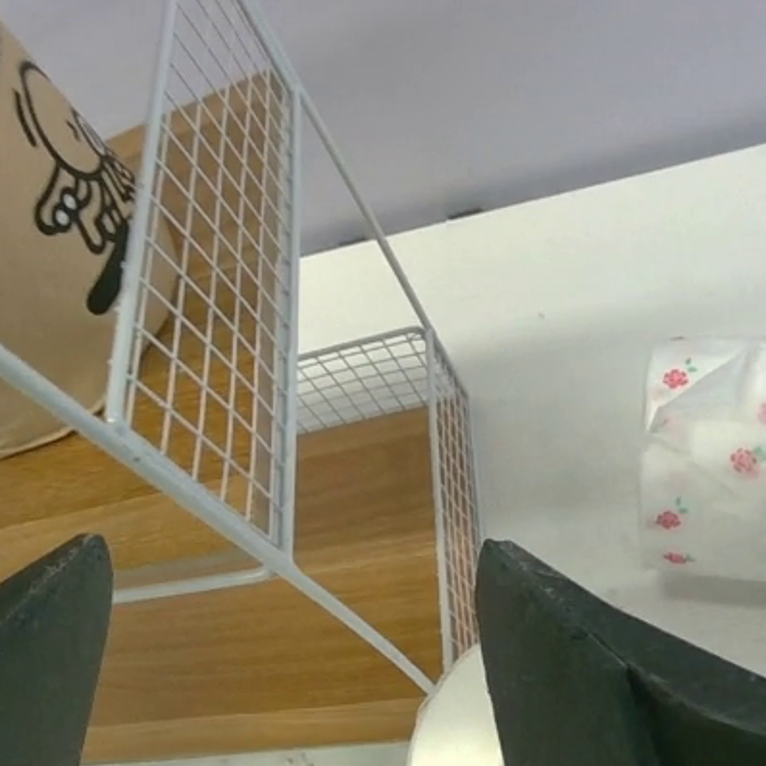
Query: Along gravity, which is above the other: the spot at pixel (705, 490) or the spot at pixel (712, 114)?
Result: the spot at pixel (705, 490)
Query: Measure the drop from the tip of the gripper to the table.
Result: about 0.300 metres
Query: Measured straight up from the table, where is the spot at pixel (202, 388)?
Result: about 0.248 metres
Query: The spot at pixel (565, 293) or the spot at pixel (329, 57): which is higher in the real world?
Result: the spot at pixel (329, 57)
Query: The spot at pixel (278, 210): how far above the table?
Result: about 0.242 metres
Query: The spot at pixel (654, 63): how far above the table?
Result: about 0.075 metres
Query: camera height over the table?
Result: about 0.427 metres
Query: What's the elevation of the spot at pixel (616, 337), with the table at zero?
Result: about 0.000 metres
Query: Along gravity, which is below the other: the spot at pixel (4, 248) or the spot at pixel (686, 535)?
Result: the spot at pixel (686, 535)
